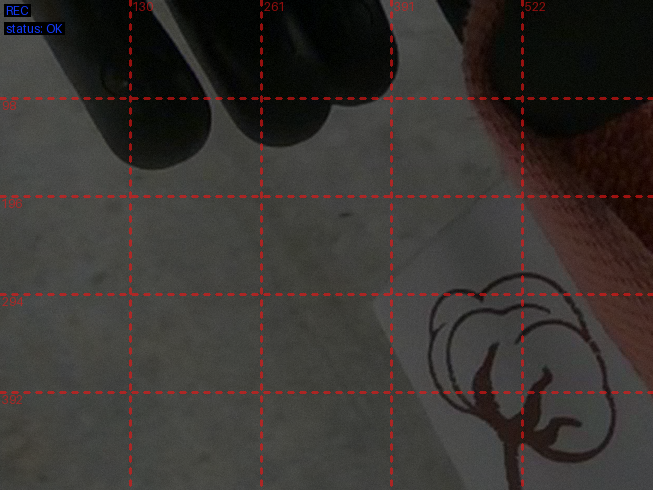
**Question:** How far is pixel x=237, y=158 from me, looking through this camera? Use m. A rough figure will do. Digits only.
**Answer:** 0.74

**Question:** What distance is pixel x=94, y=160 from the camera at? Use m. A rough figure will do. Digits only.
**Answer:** 0.72

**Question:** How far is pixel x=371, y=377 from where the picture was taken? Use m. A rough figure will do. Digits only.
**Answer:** 0.73

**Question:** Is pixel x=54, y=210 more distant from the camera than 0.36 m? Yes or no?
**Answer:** yes

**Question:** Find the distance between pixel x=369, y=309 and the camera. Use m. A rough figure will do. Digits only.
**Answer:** 0.74

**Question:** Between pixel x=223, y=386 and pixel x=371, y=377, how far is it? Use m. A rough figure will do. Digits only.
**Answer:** 0.13

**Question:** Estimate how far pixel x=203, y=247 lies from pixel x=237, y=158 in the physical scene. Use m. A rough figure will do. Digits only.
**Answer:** 0.09

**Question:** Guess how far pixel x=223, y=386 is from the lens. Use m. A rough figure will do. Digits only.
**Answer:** 0.71

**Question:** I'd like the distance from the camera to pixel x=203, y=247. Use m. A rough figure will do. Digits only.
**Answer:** 0.72

